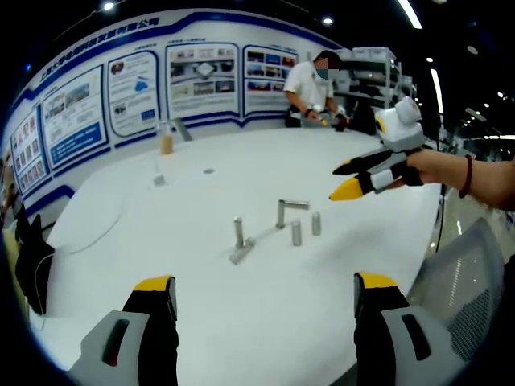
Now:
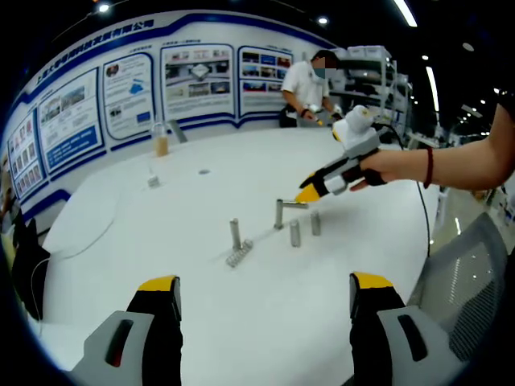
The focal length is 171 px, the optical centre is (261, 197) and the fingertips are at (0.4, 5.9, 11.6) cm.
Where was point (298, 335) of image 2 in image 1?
[298, 331]
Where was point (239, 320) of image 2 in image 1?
[240, 315]
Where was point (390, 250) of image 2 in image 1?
[390, 251]
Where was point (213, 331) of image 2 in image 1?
[214, 325]
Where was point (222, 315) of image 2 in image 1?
[224, 310]
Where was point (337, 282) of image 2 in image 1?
[337, 282]
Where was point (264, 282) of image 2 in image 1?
[265, 279]
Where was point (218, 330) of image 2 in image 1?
[219, 325]
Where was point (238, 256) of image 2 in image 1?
[241, 253]
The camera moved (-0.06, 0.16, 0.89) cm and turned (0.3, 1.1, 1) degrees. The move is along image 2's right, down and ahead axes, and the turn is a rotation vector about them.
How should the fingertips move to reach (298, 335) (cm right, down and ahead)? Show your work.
Same point in image 1: (298, 331)
Lens distortion: too large to triangulate
Depth by eye: about 14.3 cm
Right of the camera: about 4.2 cm
Down from the camera: about 15.7 cm
Offset = (right, down, depth) - fingertips = (4.2, 15.7, 14.3) - (0.4, 5.9, 11.6) = (3.8, 9.8, 2.7) cm
Is that point where the fingertips would close? no
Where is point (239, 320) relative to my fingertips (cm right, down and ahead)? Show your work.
Same point in image 1: (240, 315)
Lens distortion: too large to triangulate
Depth by eye: about 16.3 cm
Right of the camera: about -2.6 cm
Down from the camera: about 14.6 cm
Offset = (right, down, depth) - fingertips = (-2.6, 14.6, 16.3) - (0.4, 5.9, 11.6) = (-3.0, 8.7, 4.7) cm
Is that point where the fingertips would close? no
